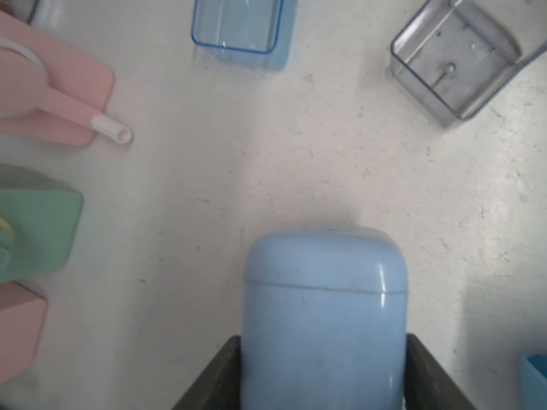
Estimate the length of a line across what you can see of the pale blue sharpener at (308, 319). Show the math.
Real size ≈ 4.8 cm
Edge pixels: (242, 319), (406, 319)
Size in the image = 406 - 242 = 164 px
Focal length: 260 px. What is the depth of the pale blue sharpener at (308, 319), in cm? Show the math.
Distance from the camera = focal length * real size / size in the image = 260 * 4.8 / 164 = 7.6 cm
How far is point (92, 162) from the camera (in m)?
0.19
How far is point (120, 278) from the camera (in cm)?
18.5
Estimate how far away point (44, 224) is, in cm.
17.0
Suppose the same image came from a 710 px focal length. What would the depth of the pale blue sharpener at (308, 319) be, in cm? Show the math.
Distance from the camera = focal length * real size / size in the image = 710 * 4.8 / 164 = 20.8 cm
